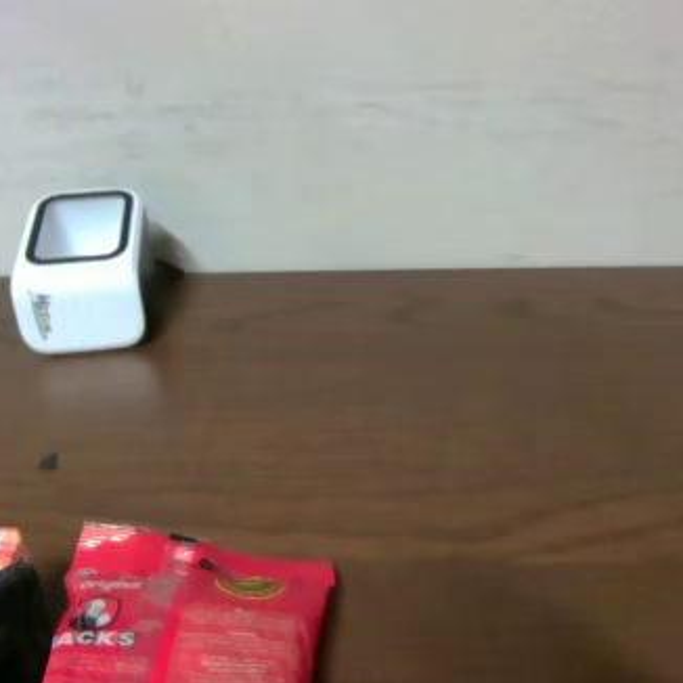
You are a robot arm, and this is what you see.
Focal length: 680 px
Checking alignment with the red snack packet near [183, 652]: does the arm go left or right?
left
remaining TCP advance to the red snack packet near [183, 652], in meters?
0.103
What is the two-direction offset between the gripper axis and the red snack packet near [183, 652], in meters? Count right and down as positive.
(-0.069, 0.116)
